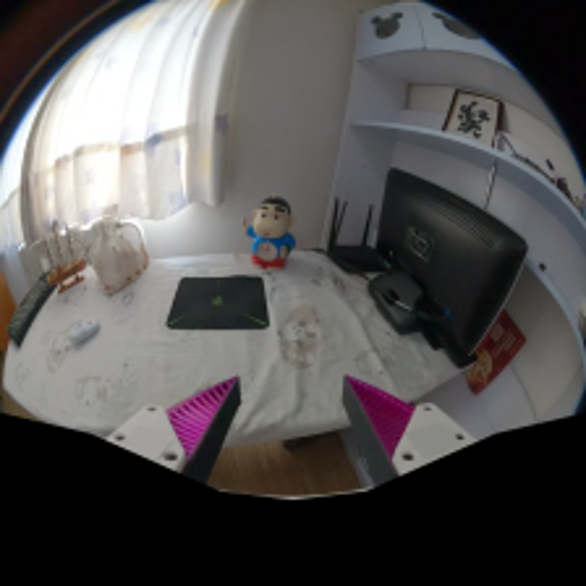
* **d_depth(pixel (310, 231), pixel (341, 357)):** 22 inches
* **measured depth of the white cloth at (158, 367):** 15 inches
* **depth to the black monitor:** 17 inches
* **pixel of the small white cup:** not in this picture
